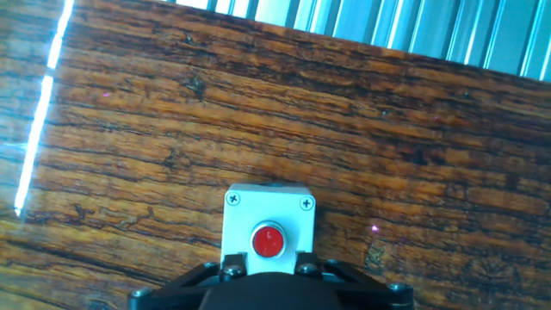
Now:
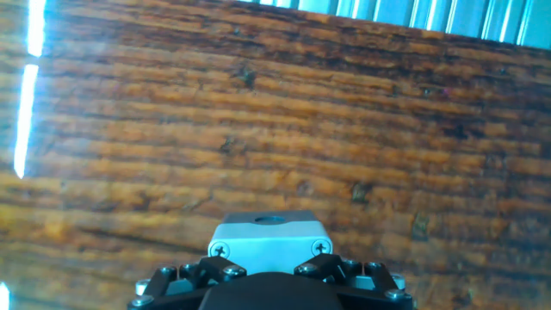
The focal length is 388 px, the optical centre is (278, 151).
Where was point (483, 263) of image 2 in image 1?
[441, 303]
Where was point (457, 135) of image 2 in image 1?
[416, 161]
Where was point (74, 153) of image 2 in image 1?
[9, 157]
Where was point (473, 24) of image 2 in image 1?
[435, 45]
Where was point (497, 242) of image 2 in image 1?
[457, 280]
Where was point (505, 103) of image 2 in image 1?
[469, 130]
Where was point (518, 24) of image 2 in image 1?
[485, 47]
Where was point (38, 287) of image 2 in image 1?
out of view
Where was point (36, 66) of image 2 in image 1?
out of view
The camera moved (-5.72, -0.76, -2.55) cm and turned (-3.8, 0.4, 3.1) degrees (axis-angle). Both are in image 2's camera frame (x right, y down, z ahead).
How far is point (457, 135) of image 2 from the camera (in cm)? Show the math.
In image 1: (416, 161)
Lens distortion: small
With the camera's turn undone = (416, 161) rotated by (3.8, -0.4, -3.1) degrees = (413, 128)
Parallax in x = 413 - 457 = -44 px
Pixels from centre = 413 - 278 = 135 px
Depth = (focal length × move right - pixels from centre × move ahead) / parallax = (388 × (-5.72) - 135 × (-2.55)) / (-44) = (-2219.36 - (-344.25)) / (-44) = -1875.11 / (-44) = 42.6 cm
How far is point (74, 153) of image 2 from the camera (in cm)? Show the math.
In image 1: (9, 157)
Lens distortion: small
With the camera's turn undone = (9, 157) rotated by (3.8, -0.4, -3.1) degrees = (5, 146)
Parallax in x = 5 - 74 = -69 px
Pixels from centre = 5 - 278 = -273 px
Depth = (focal length × move right - pixels from centre × move ahead) / parallax = (388 × (-5.72) - (-273) × (-2.55)) / (-69) = (-2219.36 - 696.15) / (-69) = -2915.51 / (-69) = 42.3 cm
